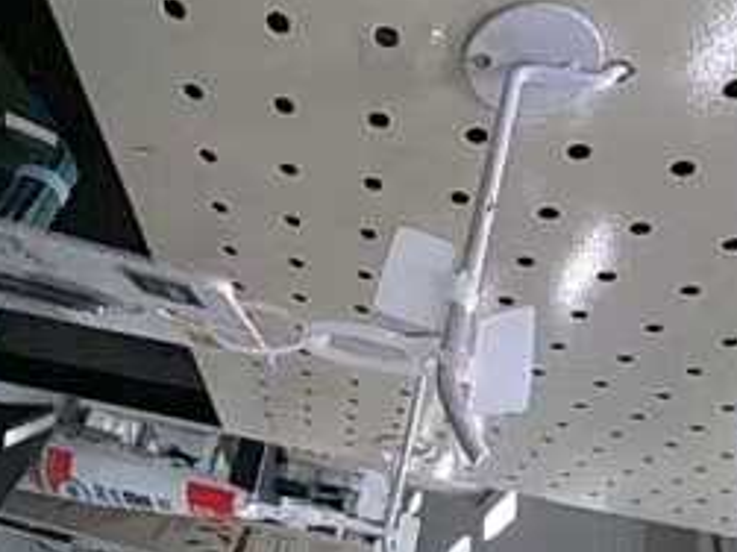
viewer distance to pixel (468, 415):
4.6 inches
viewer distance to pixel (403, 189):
8.4 inches
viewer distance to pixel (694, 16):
5.8 inches
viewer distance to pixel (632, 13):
5.9 inches
